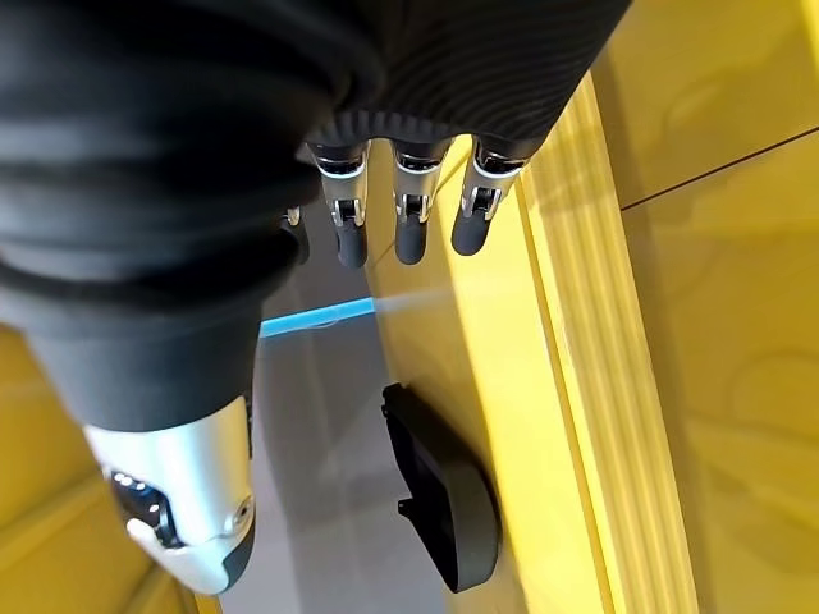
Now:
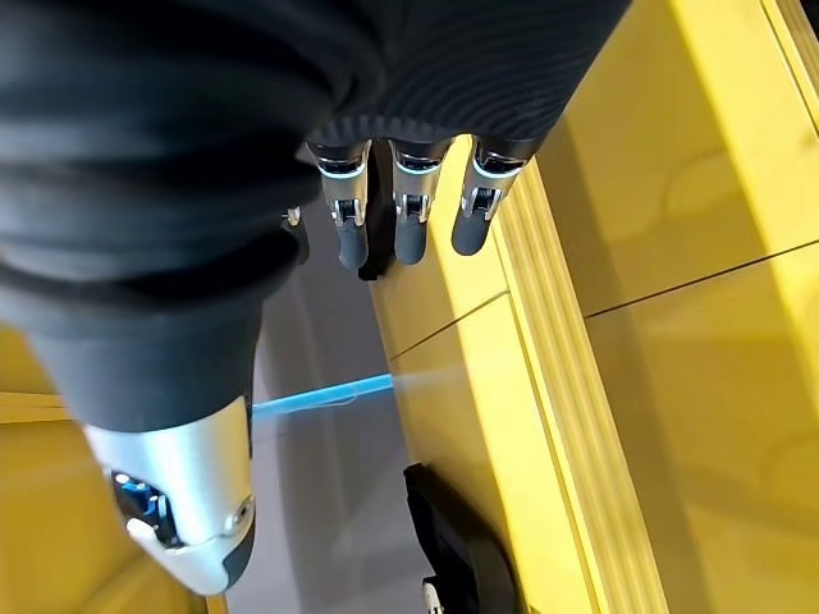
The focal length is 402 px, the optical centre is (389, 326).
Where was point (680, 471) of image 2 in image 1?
[686, 392]
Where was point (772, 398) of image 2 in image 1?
[813, 307]
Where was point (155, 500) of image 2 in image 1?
on the gripper
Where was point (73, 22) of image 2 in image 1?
on the gripper
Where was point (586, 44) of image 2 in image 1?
on the gripper
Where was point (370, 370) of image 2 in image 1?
[352, 294]
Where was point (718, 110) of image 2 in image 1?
out of view
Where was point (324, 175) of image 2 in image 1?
on the gripper
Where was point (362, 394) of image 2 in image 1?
[344, 318]
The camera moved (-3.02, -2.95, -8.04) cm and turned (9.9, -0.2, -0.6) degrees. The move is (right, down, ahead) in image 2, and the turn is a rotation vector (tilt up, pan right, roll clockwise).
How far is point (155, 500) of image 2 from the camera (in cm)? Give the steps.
Match in image 1: it moves with the camera, so can't triangulate
Depth: about 7.5 cm
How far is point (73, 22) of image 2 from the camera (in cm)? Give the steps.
Match in image 1: it moves with the camera, so can't triangulate
Depth: about 3.5 cm
